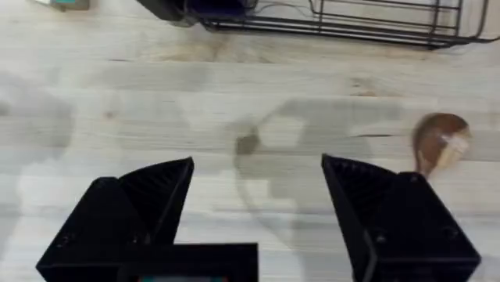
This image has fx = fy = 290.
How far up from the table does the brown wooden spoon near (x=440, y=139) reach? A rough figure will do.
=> 3cm
